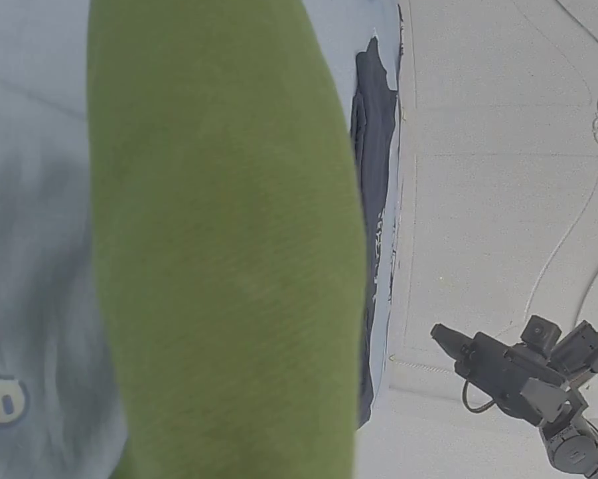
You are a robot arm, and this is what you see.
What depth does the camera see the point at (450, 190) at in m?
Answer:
~0.853 m
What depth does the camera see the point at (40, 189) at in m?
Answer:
~0.136 m
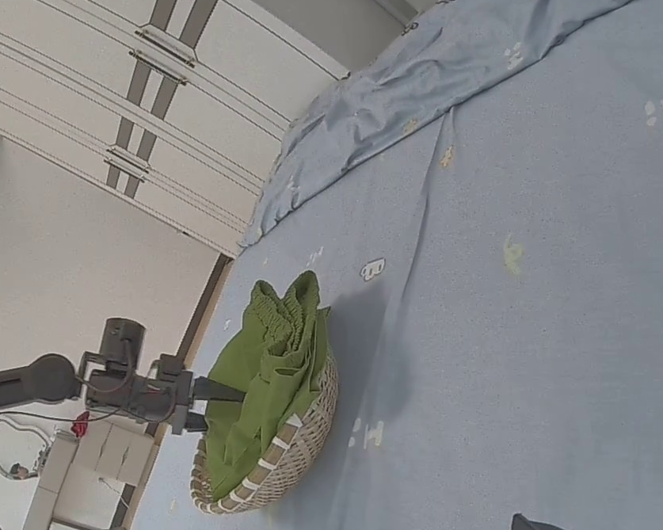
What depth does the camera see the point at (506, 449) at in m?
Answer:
~0.275 m
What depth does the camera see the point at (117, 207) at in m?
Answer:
~3.349 m
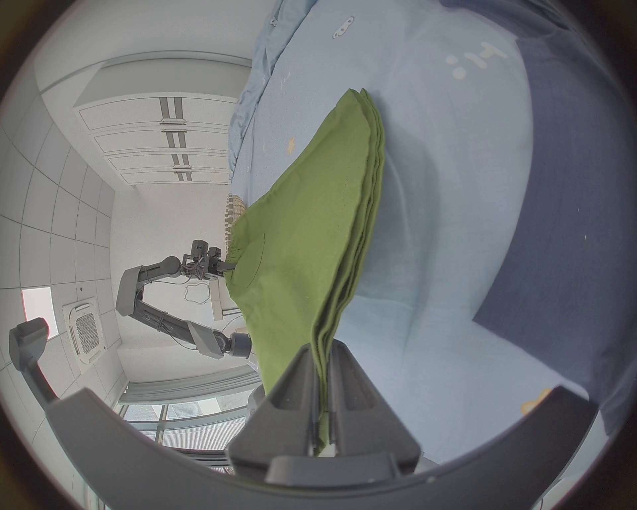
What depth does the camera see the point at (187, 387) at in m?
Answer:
~2.166 m
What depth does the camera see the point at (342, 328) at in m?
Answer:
~0.198 m
